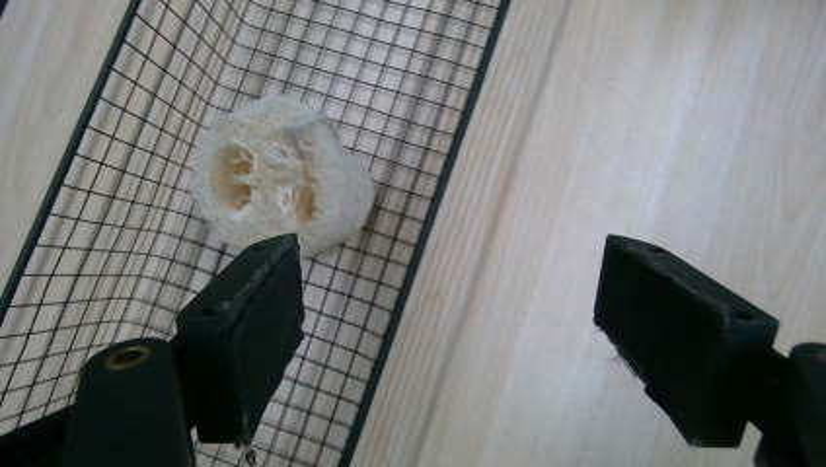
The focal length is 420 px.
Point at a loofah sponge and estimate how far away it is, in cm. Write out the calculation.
Position in the image: (283, 183)
Edges: (227, 116), (327, 248)
Apparent span = √((327 - 227)² + (248 - 116)²) = 166 px
Physical span ≈ 6.0 cm
Depth = focal length · physical span / apparent span = 420 · 6.0 / 166 = 15.2 cm
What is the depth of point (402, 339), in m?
0.227
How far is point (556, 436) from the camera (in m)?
0.219
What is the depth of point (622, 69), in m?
0.236
